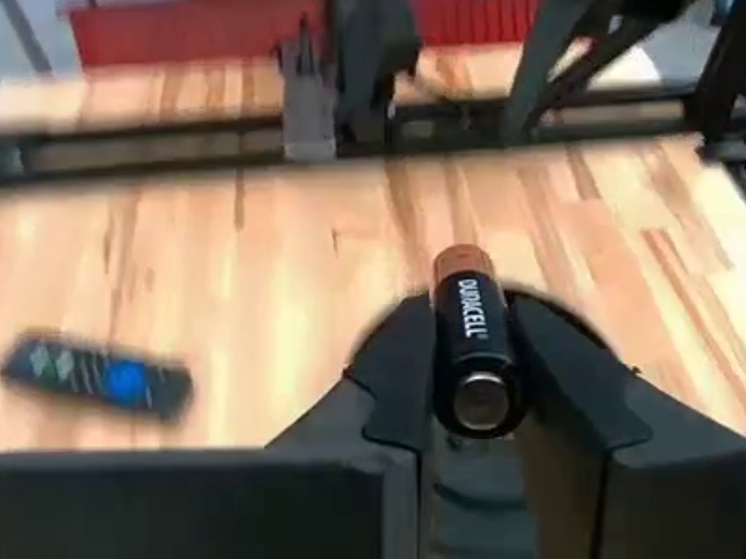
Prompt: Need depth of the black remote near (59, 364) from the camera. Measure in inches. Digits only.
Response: 17.7

